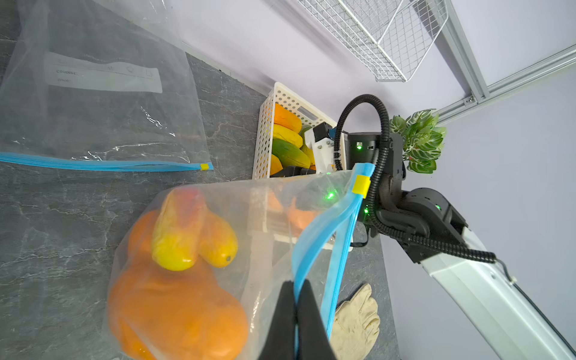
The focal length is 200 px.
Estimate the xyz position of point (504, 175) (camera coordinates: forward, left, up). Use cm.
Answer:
(56.9, -60.3, 0.7)

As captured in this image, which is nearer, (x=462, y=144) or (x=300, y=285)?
(x=300, y=285)

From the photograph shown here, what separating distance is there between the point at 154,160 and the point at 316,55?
1.388 feet

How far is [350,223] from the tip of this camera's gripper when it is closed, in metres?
0.04

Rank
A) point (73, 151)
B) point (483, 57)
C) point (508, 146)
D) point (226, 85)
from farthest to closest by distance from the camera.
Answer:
point (508, 146), point (483, 57), point (226, 85), point (73, 151)

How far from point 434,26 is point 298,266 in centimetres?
56.1

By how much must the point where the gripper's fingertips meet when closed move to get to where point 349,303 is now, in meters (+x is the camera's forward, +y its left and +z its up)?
(0.433, -0.154, -0.257)

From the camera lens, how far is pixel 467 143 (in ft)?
2.11

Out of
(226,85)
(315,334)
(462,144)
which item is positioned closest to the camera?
(315,334)

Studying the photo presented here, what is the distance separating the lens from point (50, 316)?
22.8cm

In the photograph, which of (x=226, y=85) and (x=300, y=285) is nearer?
(x=300, y=285)

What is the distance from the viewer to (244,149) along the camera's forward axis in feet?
1.52

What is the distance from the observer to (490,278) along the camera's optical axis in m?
0.20

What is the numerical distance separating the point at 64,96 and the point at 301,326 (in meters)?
0.42

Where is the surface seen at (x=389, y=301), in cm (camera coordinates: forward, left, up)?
(66.4, -32.5, -38.3)

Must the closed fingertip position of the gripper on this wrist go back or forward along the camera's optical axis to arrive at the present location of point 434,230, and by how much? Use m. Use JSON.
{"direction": "forward", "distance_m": 0.119}

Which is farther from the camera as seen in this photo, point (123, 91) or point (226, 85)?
point (226, 85)

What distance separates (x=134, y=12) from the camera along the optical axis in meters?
0.38

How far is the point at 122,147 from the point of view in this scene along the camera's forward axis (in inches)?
12.34

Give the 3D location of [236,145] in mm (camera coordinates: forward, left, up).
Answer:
(453, 121, 68)

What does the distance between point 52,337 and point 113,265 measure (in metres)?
0.08

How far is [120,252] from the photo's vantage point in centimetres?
26.9

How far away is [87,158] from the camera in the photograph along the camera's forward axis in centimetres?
28.3

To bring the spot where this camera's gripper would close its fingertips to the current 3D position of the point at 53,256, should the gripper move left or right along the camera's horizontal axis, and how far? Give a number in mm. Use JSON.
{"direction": "left", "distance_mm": 285}

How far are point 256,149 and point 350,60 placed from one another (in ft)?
1.07

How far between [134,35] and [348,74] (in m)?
0.49

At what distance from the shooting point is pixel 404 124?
0.51 meters
